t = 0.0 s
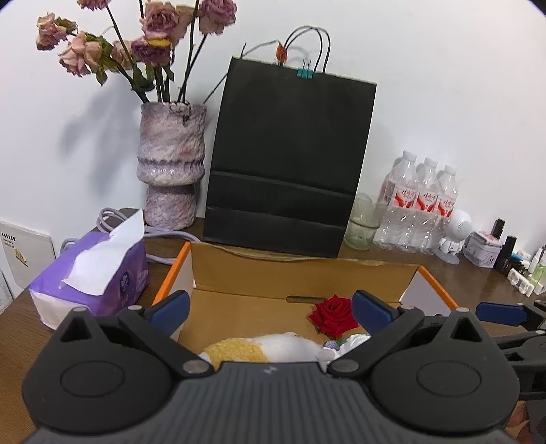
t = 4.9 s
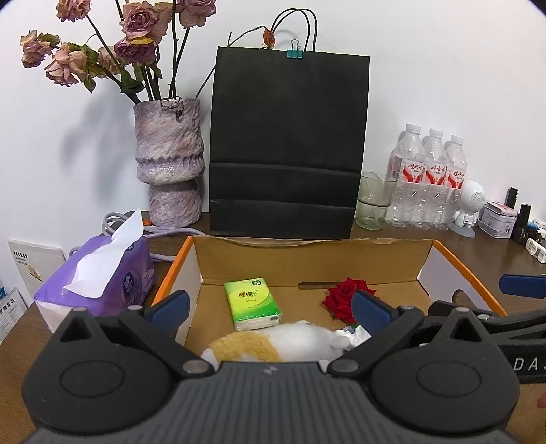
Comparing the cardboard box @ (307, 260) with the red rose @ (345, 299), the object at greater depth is the cardboard box.
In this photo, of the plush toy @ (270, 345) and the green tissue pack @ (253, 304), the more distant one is the green tissue pack.
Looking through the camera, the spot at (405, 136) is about 18 inches away.
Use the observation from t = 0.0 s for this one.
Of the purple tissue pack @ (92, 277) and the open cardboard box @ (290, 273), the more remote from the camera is the open cardboard box.
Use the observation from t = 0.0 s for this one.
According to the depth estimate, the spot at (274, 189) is 17 inches from the camera.
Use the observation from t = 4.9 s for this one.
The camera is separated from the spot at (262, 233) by 18 inches.
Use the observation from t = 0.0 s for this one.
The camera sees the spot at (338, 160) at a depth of 16 inches.
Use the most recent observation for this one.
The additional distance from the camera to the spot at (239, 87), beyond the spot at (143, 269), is 3 inches.
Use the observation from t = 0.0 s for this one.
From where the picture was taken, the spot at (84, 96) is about 18 inches away.
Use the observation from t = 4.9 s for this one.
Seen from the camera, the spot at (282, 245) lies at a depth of 12 inches.
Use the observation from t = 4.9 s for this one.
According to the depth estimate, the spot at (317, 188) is 16 inches from the camera.
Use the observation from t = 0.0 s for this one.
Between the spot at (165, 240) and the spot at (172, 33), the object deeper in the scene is the spot at (165, 240).
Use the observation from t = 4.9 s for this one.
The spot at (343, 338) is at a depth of 8 inches.
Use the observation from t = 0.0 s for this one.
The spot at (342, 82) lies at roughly 14 inches from the camera.
